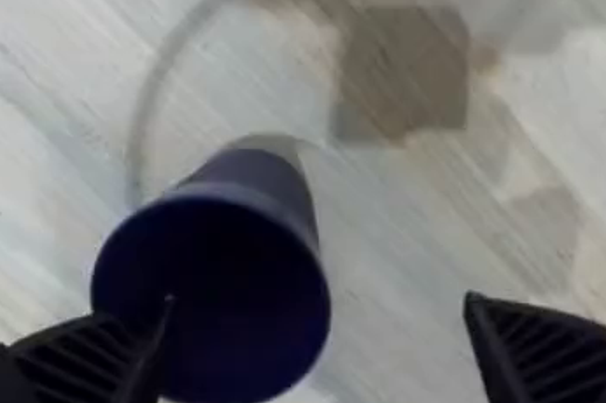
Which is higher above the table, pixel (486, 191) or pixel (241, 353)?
Pixel (241, 353)
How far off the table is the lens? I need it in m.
Approx. 0.282 metres
